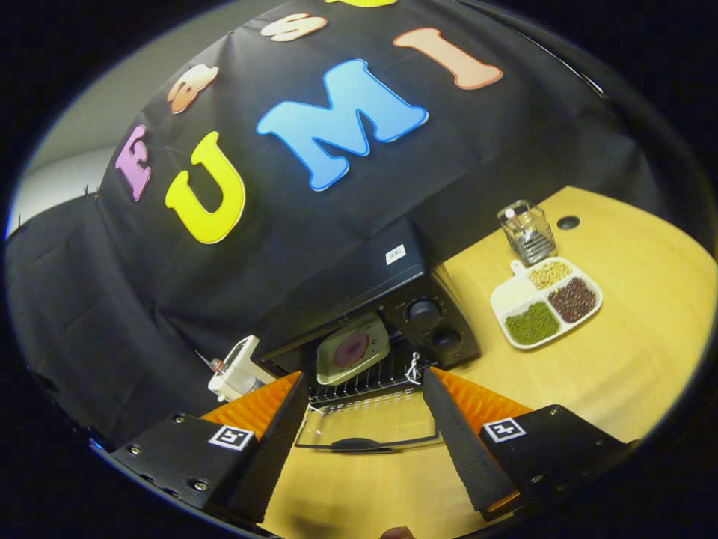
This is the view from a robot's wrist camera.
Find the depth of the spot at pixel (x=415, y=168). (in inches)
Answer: 19.1
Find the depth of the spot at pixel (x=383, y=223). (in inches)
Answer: 22.2
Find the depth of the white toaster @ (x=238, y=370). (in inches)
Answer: 18.0
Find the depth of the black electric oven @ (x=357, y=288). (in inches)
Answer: 12.7
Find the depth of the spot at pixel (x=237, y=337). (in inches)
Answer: 30.5
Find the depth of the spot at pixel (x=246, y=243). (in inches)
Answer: 25.2
